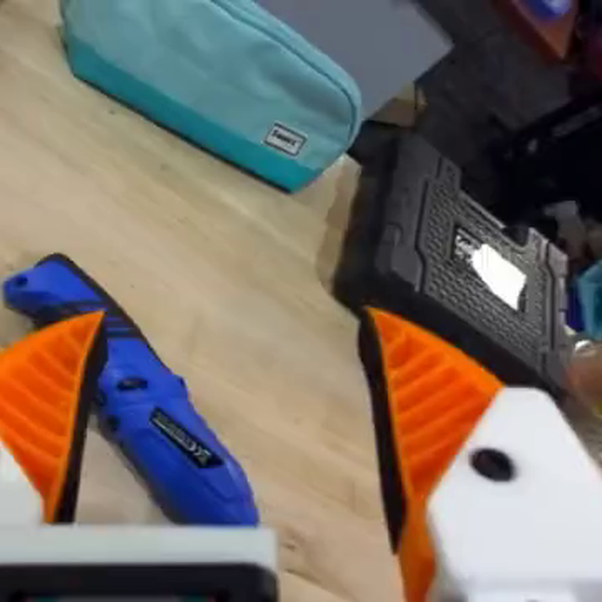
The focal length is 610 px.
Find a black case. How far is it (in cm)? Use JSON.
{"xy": [465, 251], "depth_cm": 51.1}
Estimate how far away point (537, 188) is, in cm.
239.7
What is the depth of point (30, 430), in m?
0.130
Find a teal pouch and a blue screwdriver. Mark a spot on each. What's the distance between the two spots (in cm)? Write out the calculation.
Teal pouch: pixel (214, 76), depth ≈ 43.0 cm
Blue screwdriver: pixel (131, 393), depth ≈ 33.4 cm
Difference in the image plane ≈ 21.3 cm
Depth difference = 43.0 - 33.4 = 9.6 cm
Distance = √(difference in the image plane² + depth difference²) = √(21.3² + 9.6²) = 23.4 cm
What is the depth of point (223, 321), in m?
0.437
